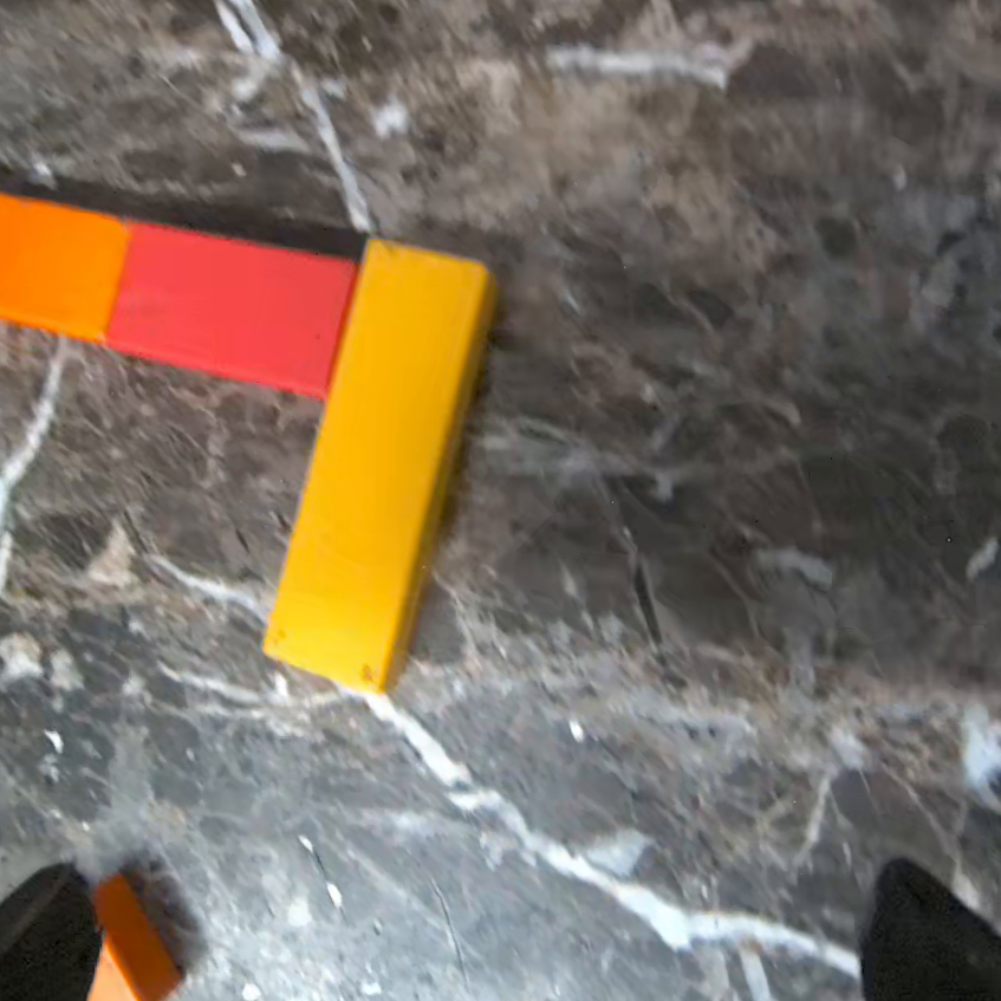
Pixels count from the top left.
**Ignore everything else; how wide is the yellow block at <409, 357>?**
3.1 centimeters

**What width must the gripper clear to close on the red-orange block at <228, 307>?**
3.0 centimeters

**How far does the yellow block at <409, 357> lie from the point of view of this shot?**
17.7 centimeters

